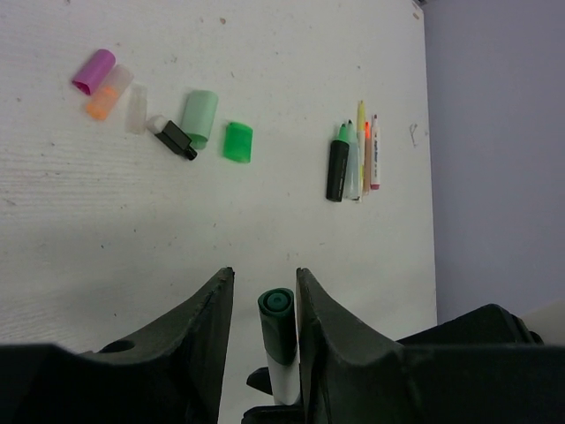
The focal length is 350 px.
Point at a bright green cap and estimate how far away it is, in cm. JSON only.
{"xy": [238, 132], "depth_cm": 30.1}
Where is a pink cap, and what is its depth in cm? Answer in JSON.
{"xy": [101, 64], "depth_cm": 21.7}
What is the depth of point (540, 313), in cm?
63.9
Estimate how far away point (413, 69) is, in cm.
64.8
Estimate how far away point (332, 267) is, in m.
0.428
